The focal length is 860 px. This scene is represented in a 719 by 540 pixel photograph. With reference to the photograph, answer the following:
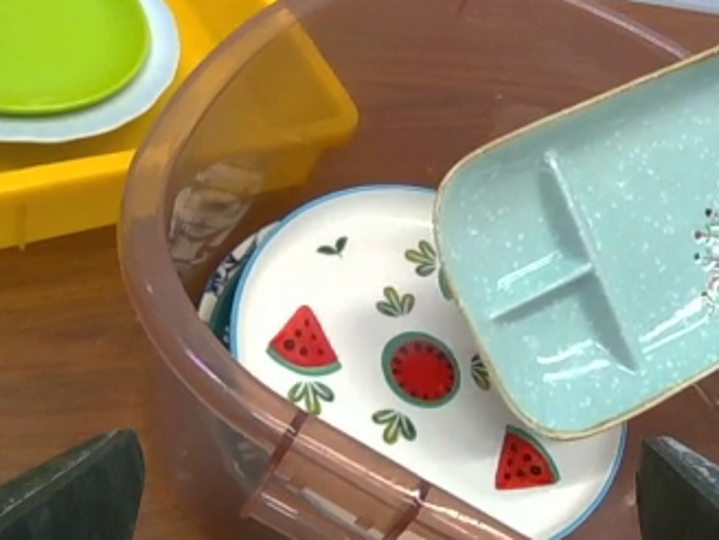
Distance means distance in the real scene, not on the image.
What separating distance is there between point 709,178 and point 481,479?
0.18m

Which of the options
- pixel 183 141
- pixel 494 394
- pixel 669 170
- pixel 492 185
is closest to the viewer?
pixel 183 141

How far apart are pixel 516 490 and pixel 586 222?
0.13 meters

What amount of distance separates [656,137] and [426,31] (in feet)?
0.43

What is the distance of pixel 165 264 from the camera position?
27.1 cm

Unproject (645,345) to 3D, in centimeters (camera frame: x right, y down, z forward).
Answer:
(13.0, 3.4, 37.8)

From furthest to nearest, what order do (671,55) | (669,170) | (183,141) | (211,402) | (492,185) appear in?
1. (671,55)
2. (669,170)
3. (492,185)
4. (183,141)
5. (211,402)

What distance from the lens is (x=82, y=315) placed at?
1.407 feet

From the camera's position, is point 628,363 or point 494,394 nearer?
point 628,363

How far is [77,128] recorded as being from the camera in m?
0.45

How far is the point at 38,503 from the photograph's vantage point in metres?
0.11

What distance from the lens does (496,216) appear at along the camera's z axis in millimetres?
368

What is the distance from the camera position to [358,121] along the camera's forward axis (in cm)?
48.3

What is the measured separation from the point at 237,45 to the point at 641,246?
0.20 meters

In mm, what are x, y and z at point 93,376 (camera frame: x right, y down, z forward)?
(-125, 50, 412)

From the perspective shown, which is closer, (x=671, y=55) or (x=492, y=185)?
(x=492, y=185)

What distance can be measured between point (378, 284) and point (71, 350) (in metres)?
0.15

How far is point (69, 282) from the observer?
437 mm

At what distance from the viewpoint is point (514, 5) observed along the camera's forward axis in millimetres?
448

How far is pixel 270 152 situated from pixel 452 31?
11.5 centimetres

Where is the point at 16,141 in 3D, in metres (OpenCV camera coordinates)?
(-0.165, -0.061, 0.430)

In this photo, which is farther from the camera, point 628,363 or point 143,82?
point 143,82

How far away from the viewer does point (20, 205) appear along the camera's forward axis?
1.314ft
